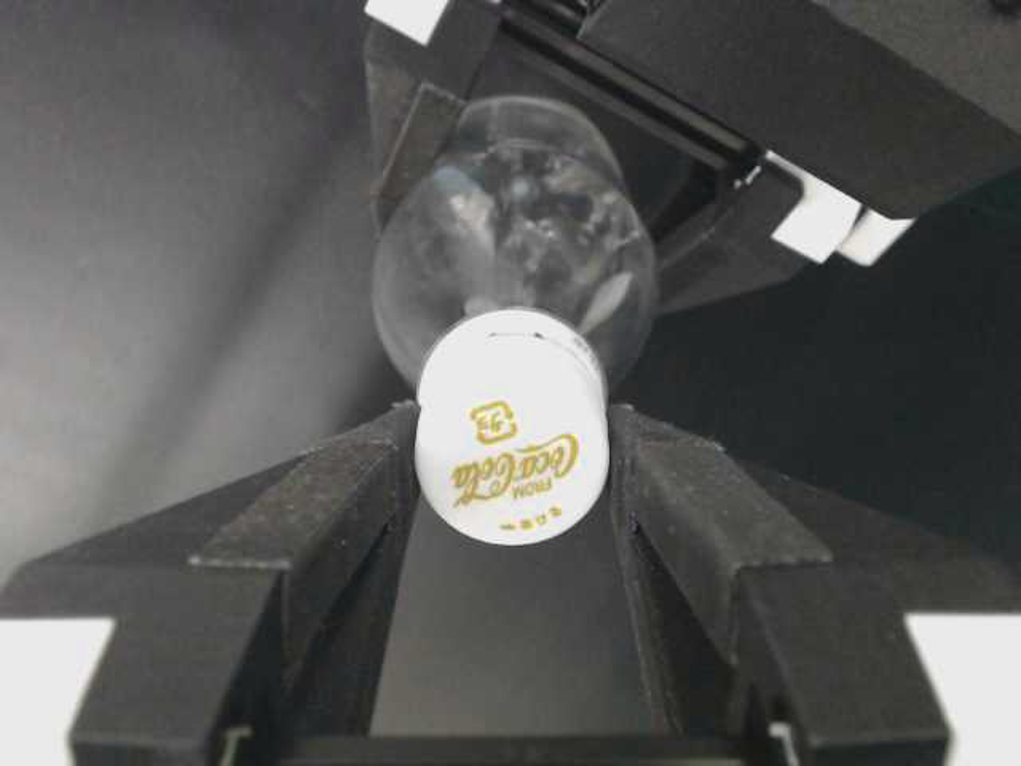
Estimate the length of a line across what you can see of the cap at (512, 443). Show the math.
True size: about 3.8 cm
Endpoints: (512, 308), (512, 544)
Size in pixels = 544 - 308 = 236 px
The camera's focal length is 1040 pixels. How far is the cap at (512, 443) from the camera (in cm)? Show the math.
Distance = focal length * true size / size in pixels = 1040 * 3.8 / 236 = 16.7 cm
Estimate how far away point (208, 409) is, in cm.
36.9
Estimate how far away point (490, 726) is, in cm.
42.4
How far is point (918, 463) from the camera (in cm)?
37.2
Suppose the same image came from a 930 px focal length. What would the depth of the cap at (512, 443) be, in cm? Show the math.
Distance = focal length * true size / size in pixels = 930 * 3.8 / 236 = 15.0 cm
